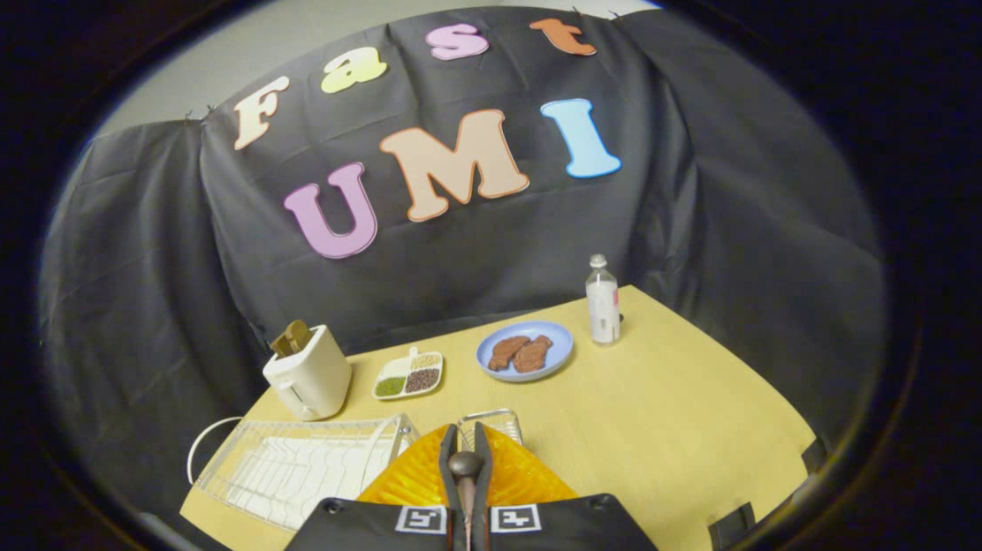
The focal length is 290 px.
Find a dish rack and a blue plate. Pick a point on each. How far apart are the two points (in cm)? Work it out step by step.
Dish rack: pixel (306, 463), depth ≈ 41.0 cm
Blue plate: pixel (529, 328), depth ≈ 66.4 cm
Difference across the image ≈ 52.8 cm
Depth difference = 66.4 − 41.0 = 25.4 cm
Straight-line distance = √(difference across the image² + depth difference²) = √(52.8² + 25.4²) = 58.6 cm
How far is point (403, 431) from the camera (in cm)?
36.8
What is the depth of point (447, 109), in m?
0.653
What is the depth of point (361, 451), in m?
0.424
